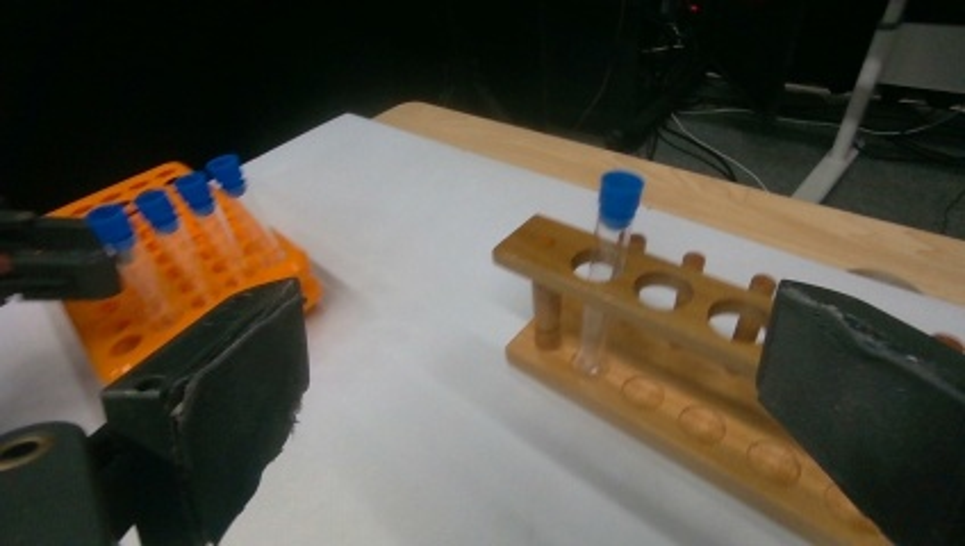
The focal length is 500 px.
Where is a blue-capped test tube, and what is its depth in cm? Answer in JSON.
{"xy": [108, 221], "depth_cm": 22.9}
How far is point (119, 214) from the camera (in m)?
0.231
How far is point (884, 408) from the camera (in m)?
0.064
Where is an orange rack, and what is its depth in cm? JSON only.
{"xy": [121, 337], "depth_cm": 27.1}
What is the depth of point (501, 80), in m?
1.564
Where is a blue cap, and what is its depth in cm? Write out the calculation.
Position in the image: (622, 187)
Opposite edges: (612, 225), (625, 170)
Apparent size = √((625 - 612)² + (225 - 170)²) = 57 px
True size ≈ 2.2 cm
Depth = focal length × true size / apparent size = 500 × 2.2 / 57 = 19.3 cm
